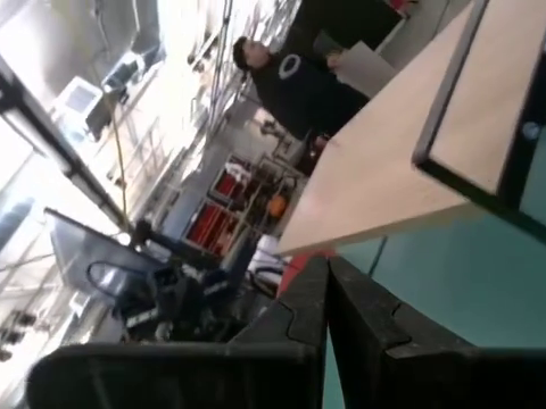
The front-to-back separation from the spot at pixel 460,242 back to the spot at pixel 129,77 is 2792 millimetres.
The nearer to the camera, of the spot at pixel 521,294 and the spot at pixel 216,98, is the spot at pixel 521,294.
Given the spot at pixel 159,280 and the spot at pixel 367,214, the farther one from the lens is the spot at pixel 159,280.
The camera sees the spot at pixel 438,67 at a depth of 268 millimetres.
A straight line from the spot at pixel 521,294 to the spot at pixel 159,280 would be 554 millimetres long.
